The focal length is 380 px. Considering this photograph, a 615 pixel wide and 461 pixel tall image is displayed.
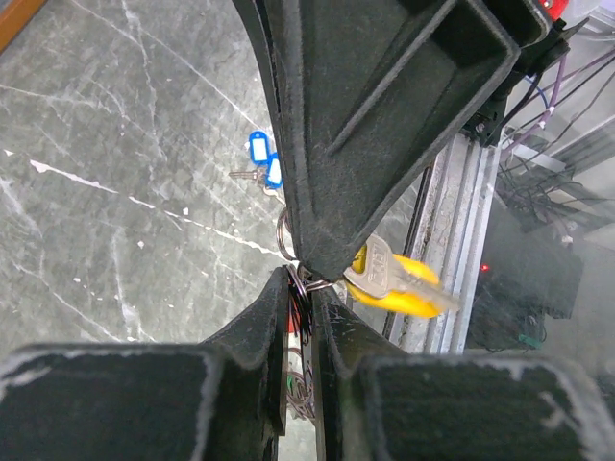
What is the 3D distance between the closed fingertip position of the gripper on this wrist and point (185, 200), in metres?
0.315

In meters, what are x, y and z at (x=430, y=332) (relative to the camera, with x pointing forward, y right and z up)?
(0.434, 0.144, -0.115)

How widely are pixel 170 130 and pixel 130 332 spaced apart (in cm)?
23.6

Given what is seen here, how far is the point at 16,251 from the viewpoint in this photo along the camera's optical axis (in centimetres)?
37.9

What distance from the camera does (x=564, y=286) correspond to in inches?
19.64

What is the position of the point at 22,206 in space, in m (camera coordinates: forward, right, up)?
(0.393, -0.300, 0.028)

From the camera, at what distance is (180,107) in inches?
18.15

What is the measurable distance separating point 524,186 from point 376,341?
1.796 ft

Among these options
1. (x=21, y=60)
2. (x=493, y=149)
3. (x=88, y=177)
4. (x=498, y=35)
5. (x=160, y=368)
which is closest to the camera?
(x=160, y=368)

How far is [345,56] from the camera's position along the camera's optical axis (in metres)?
0.094

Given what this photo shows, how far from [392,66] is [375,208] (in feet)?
0.122

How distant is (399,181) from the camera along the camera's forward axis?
0.348 feet

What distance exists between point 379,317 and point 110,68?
44.3cm

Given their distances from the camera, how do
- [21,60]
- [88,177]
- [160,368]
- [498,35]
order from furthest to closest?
1. [21,60]
2. [88,177]
3. [498,35]
4. [160,368]

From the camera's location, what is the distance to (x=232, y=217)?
0.431 meters

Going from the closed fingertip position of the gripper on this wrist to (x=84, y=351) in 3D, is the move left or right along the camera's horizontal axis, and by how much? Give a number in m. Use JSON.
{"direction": "left", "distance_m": 0.022}

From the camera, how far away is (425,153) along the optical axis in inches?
4.15

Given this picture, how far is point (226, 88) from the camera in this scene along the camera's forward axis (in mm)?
480

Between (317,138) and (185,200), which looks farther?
(185,200)

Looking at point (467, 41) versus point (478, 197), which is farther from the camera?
point (478, 197)

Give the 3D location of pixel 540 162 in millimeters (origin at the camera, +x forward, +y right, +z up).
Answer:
(557, 350, 105)

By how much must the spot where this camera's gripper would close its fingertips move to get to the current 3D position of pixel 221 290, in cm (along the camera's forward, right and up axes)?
(25.5, -9.3, -4.3)

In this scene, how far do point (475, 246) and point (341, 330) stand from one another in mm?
437

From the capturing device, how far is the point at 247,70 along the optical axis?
0.495 meters

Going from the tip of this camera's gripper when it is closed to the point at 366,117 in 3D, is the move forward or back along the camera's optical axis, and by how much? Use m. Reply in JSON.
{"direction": "back", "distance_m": 0.050}

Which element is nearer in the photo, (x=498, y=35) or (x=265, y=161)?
(x=498, y=35)

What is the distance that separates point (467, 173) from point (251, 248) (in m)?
0.309
